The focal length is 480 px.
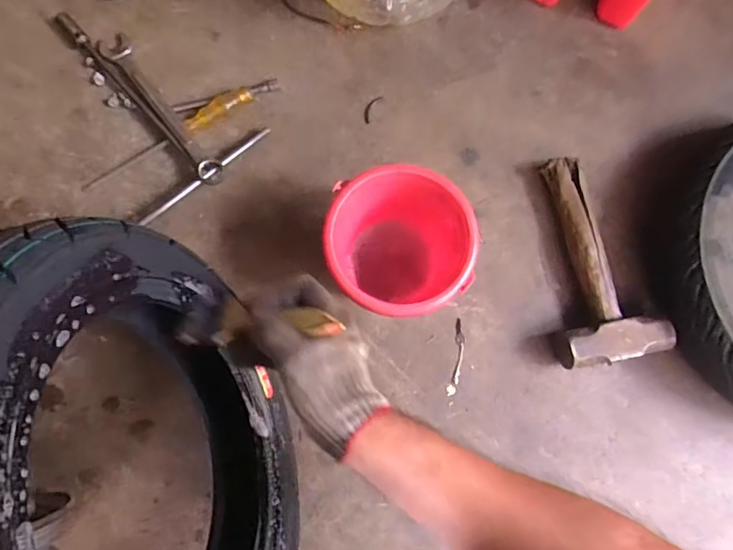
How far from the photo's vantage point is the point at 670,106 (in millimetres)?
633

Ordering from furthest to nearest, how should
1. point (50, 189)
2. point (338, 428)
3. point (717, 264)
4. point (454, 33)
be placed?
point (454, 33), point (50, 189), point (717, 264), point (338, 428)

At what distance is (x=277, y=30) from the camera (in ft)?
2.18

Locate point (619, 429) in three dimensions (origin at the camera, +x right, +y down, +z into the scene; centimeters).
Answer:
(30.8, 18.8, 58.4)

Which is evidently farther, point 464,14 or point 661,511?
point 464,14

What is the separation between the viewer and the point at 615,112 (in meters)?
0.65

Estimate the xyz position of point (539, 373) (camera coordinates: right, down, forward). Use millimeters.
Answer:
(211, 119, 583)

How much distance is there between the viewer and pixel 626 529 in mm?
296

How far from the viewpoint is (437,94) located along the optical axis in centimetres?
65.5

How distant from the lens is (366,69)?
656 millimetres

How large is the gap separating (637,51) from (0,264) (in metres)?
0.79

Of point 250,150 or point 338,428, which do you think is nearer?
point 338,428

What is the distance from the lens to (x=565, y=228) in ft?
1.96

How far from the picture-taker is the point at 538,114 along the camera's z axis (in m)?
0.65

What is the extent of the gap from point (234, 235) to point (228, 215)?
0.03 metres

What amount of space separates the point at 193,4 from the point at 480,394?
644 millimetres

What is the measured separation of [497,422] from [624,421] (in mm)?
161

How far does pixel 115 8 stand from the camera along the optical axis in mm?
655

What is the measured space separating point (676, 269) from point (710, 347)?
9.2cm

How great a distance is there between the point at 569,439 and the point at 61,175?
70.7 cm

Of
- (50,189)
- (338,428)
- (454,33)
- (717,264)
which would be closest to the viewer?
(338,428)

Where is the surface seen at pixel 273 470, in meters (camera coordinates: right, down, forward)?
(-0.092, 0.193, 0.475)

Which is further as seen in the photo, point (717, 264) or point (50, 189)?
point (50, 189)
